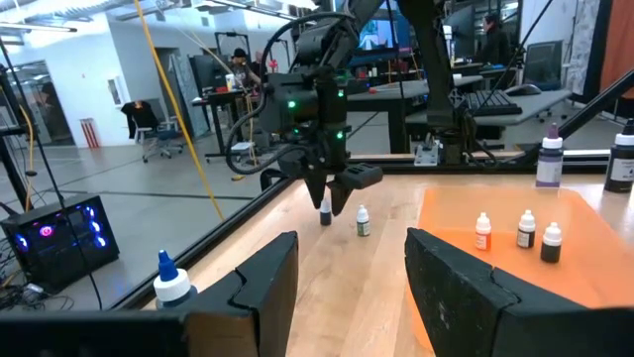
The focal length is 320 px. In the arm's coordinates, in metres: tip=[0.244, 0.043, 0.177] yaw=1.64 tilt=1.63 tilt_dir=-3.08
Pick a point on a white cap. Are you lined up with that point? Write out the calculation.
White cap: pixel (553, 232)
Going straight down, the gripper lands: below the image
Error right in the image: about 0.248 m
Error up in the image: about 0.236 m
Image right, in the arm's axes = (cos(yaw), sin(yaw)) = (cos(1.64), sin(1.64)) = (-0.069, 0.998)
Image up, in the arm's axes = (-sin(yaw), cos(yaw)) = (-0.998, -0.069)
Move = error right * image right + error up * image up = 0.248 * (-0.069, 0.998) + 0.236 * (-0.998, -0.069) = (-0.253, 0.231) m
New position = tip + move = (0.244, 0.043) + (-0.253, 0.231) = (-0.009, 0.274) m
Length of the move = sqrt((-0.253)^2 + 0.231^2) = 0.343 m
Lined up (within 0.02 m)? 0.343 >= 0.02, so no
